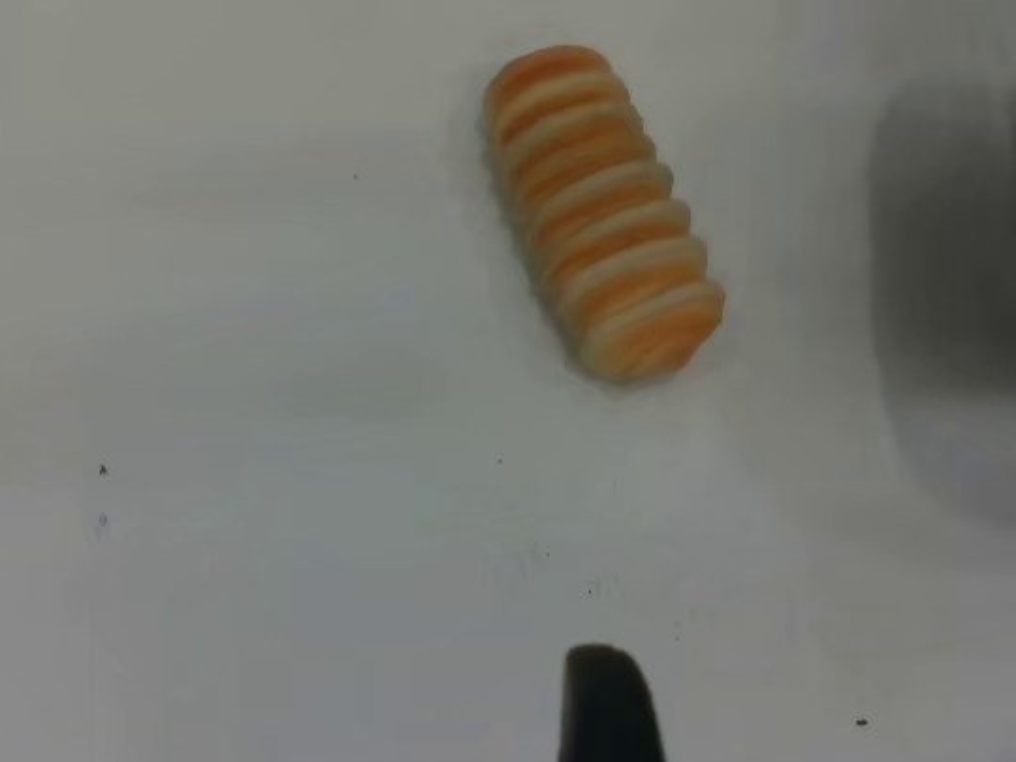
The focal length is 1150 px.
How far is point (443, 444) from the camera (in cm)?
45.9
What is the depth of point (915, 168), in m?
0.51
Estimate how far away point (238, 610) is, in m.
0.43
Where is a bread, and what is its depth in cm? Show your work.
Location: (604, 213)
Endpoints: (528, 55), (664, 374)
Apparent span = √((664 - 528)² + (374 - 55)²) = 347 px
True span ≈ 14.5 cm
Depth = focal length × true span / apparent span = 1150 × 14.5 / 347 = 48.1 cm
